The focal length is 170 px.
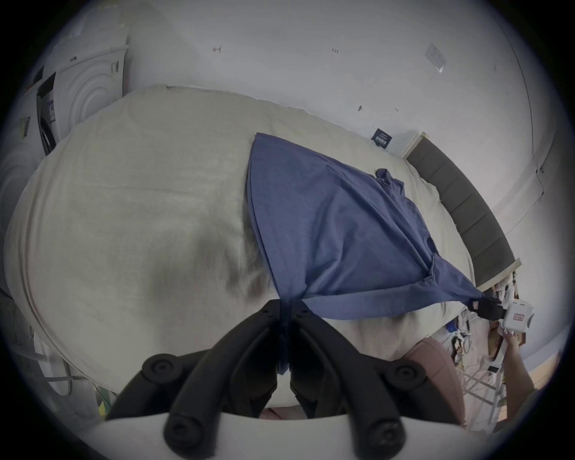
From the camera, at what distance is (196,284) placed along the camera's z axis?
0.604ft

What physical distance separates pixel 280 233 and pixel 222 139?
11.91 inches

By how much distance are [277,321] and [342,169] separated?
0.47m

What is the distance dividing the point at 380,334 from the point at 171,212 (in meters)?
0.40

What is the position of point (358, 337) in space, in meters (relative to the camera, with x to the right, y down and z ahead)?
(0.109, 0.167, 0.216)

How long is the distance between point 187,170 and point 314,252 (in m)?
0.28

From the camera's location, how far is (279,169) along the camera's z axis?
35.3 centimetres

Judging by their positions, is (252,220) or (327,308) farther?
(252,220)

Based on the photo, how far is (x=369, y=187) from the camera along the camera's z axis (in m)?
0.46

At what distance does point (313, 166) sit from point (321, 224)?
179mm

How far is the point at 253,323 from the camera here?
79 millimetres

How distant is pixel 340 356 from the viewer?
2.13 inches

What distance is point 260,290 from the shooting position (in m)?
0.21

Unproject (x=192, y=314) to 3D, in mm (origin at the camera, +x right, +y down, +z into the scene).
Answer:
(-111, 98, 163)

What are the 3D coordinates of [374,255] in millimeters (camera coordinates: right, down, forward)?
(174, 50, 311)

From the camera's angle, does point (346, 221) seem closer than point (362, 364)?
No

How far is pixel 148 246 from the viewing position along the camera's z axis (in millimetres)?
180

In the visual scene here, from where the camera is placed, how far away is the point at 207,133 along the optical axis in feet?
1.20

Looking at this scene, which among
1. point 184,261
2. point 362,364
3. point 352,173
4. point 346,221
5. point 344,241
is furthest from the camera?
point 352,173

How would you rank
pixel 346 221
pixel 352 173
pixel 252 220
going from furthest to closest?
pixel 352 173
pixel 346 221
pixel 252 220

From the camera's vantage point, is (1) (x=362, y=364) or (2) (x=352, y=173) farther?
(2) (x=352, y=173)

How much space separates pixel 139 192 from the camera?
212mm

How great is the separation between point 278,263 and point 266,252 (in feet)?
0.07
